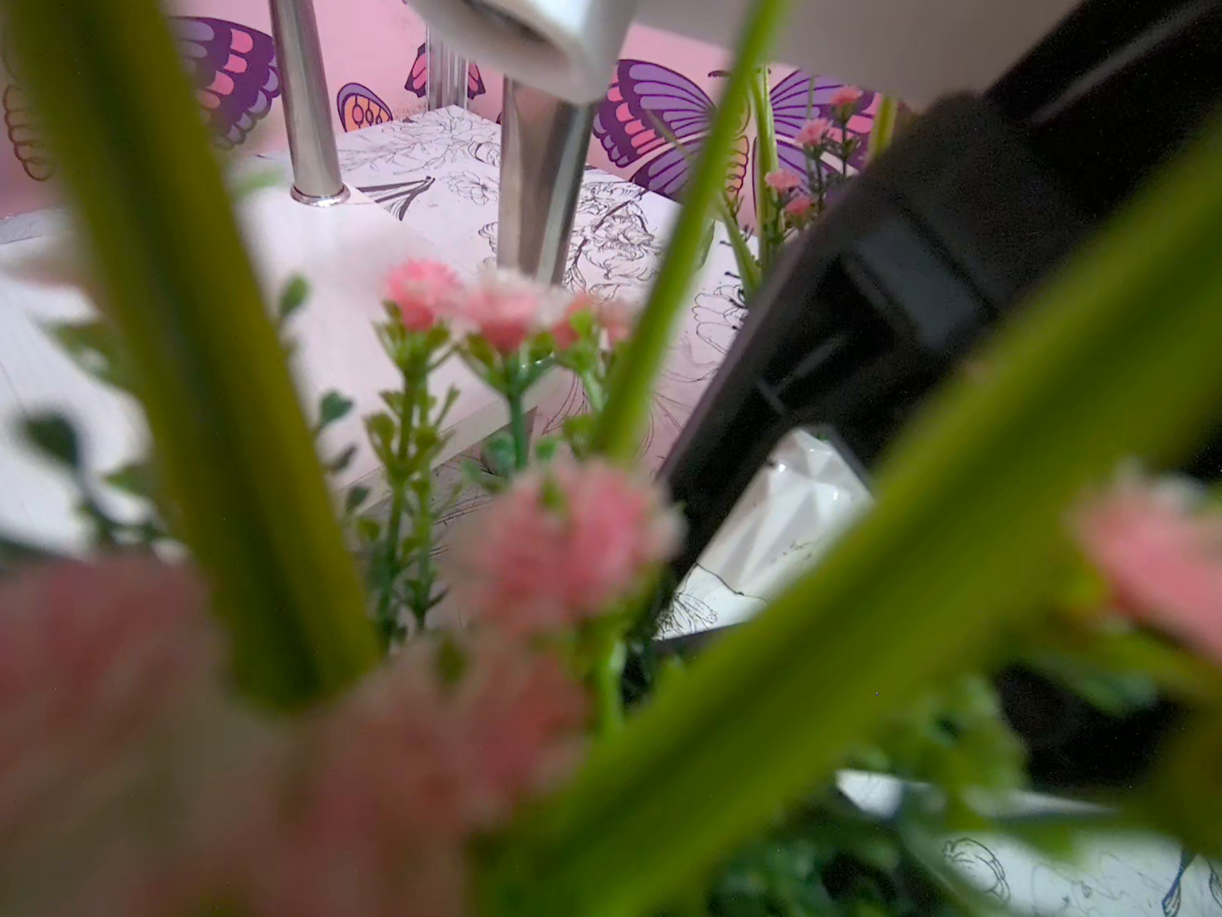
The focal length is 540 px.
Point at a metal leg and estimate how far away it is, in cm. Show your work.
Position in the image: (545, 135)
Edge pixels: (500, 175), (579, 189)
Size in pixels = sqrt((579 - 500)**2 + (189 - 175)**2) = 80 px
Actual size ~ 2.7 cm
Depth = focal length * actual size / size in pixels = 540 * 2.7 / 80 = 18.2 cm
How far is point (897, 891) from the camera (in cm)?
6.9
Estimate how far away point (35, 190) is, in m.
0.386
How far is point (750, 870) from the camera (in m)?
0.070
